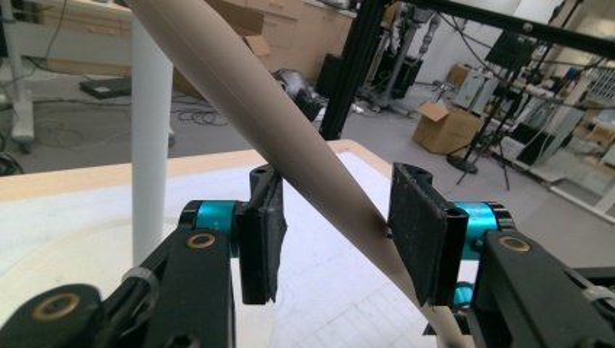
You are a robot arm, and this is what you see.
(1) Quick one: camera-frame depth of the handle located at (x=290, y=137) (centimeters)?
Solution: 8.8 cm, roughly.
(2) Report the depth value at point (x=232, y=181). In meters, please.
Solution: About 0.443 m.
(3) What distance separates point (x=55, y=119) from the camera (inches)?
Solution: Somewhere near 63.1 in.
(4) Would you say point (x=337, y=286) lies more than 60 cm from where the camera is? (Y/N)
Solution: N
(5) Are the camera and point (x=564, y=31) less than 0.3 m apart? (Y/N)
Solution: N
